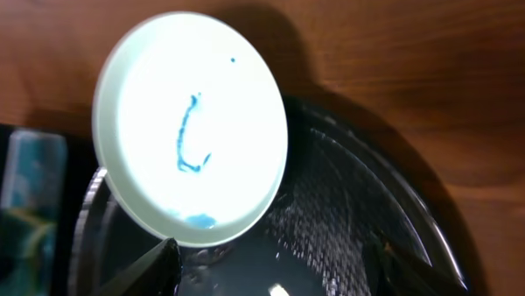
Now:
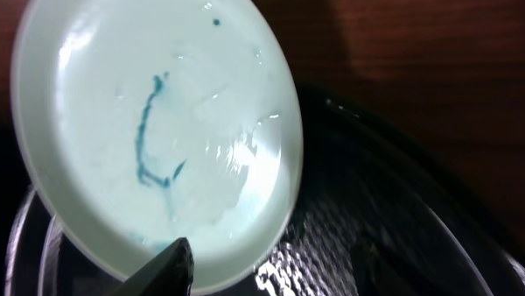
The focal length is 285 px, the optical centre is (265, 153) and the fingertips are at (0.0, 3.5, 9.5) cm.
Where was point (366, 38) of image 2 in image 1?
[330, 67]
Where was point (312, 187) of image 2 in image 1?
[298, 167]
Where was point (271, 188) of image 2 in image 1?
[269, 169]
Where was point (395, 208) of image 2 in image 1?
[352, 177]
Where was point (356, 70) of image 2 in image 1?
[324, 87]
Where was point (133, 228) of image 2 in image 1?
[174, 205]
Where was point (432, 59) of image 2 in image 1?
[370, 78]
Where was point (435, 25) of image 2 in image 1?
[371, 58]
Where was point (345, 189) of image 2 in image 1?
[319, 166]
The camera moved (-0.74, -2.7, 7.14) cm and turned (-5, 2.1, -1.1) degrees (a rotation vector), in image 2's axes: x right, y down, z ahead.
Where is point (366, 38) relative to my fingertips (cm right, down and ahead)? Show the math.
In image 1: (330, 67)
Lens distortion: small
Without the rotation = (330, 67) rotated by (5, -2.1, 1.1) degrees = (323, 41)
Disparity in x = 323 - 366 = -43 px
Pixels from centre = 323 - 265 = 58 px
Depth = (focal length × move right - pixels from centre × move ahead) / disparity = (285 × (-0.74) - 58 × 7.14) / (-43) = (-210.9 - 414.12) / (-43) = -625.02 / (-43) = 14.5 cm
Right of the camera = (x - centre x) × depth / focal length = (366 - 265) × 14.5 / 285 = 5.1 cm
Down from the camera = (y - centre y) × depth / focal length = (38 - 153) × 14.5 / 285 = -5.9 cm
Offset = (right, down, depth) - fingertips = (5.1, -5.9, 14.5) - (0.0, 3.5, 9.5) = (5.1, -9.4, 5.0) cm
Between the fingers? no
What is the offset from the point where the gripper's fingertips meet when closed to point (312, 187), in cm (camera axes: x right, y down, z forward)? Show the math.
In image 1: (298, 167)
Lens distortion: small
Without the rotation = (298, 167) rotated by (5, -2.1, 1.1) degrees = (287, 143)
Disparity in y = 143 - 187 = -44 px
Pixels from centre = 143 - 153 = -10 px
Depth = (focal length × move down - pixels from centre × move ahead) / disparity = (285 × (-2.7) - (-10) × 7.14) / (-44) = (-769.5 - (-71.4)) / (-44) = -698.1 / (-44) = 15.9 cm
Right of the camera = (x - centre x) × depth / focal length = (312 - 265) × 15.9 / 285 = 2.6 cm
Down from the camera = (y - centre y) × depth / focal length = (187 - 153) × 15.9 / 285 = 1.9 cm
Offset = (right, down, depth) - fingertips = (2.6, 1.9, 15.9) - (0.0, 3.5, 9.5) = (2.6, -1.6, 6.4) cm
Between the fingers? no
